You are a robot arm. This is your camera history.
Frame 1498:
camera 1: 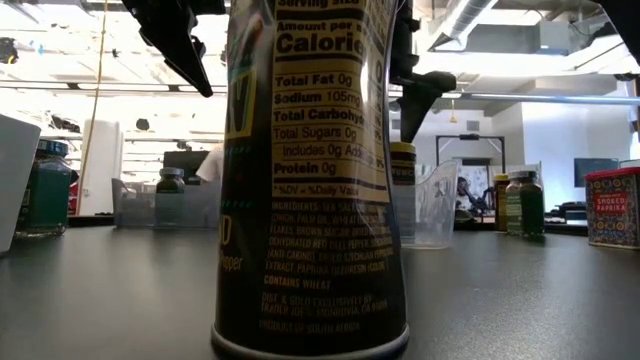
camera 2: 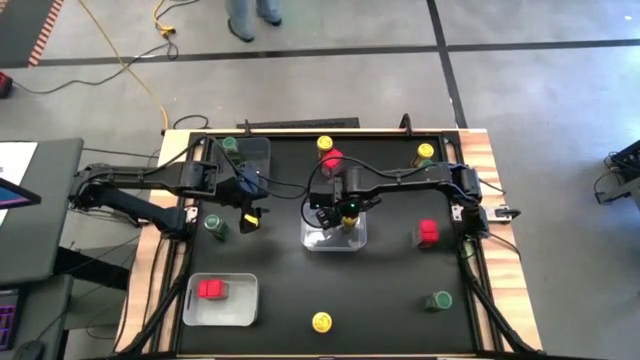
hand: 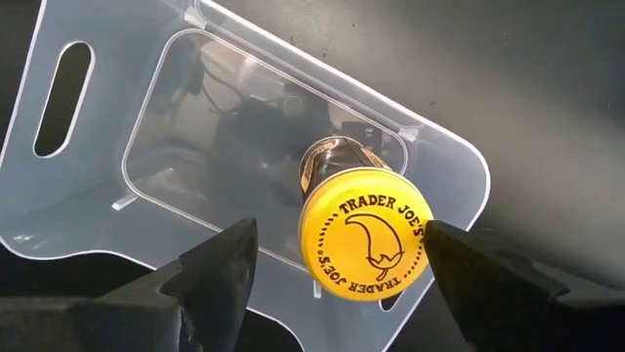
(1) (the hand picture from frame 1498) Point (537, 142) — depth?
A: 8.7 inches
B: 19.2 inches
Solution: A
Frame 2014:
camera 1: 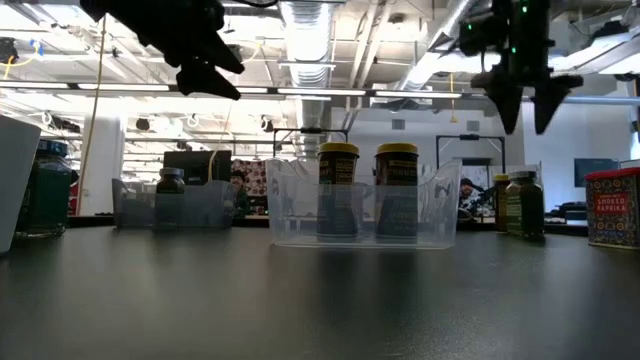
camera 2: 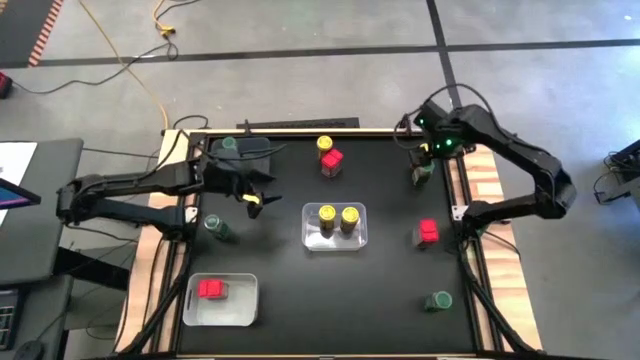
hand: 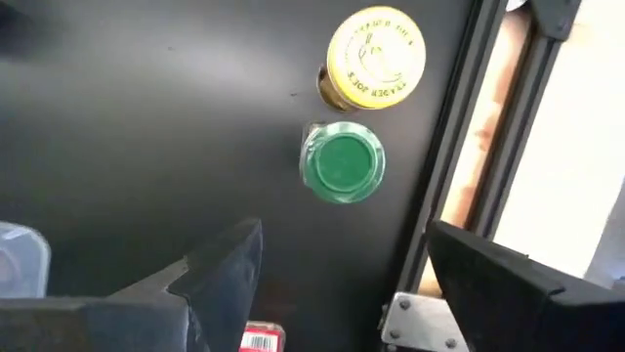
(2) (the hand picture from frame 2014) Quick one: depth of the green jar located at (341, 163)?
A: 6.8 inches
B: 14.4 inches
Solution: A
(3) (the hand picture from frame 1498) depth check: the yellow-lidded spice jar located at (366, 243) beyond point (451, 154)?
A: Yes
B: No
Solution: B
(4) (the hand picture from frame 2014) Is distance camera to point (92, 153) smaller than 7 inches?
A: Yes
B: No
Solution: B
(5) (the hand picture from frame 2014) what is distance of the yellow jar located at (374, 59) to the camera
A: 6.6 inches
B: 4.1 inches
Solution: A
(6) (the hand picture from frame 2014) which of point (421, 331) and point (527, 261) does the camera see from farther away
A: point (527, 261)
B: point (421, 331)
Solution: B
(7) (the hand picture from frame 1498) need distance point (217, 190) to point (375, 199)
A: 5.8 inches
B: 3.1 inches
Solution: A
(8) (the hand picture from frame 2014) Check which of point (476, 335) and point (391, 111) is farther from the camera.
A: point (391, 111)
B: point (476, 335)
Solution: A
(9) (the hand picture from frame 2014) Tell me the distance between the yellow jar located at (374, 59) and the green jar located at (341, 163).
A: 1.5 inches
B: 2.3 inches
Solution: B
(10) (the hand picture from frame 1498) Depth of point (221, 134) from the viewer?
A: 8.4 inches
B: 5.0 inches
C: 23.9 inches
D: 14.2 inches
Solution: A
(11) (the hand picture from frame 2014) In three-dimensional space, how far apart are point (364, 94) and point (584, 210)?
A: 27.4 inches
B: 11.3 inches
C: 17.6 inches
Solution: B
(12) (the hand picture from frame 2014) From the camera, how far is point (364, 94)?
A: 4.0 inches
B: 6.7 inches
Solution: B
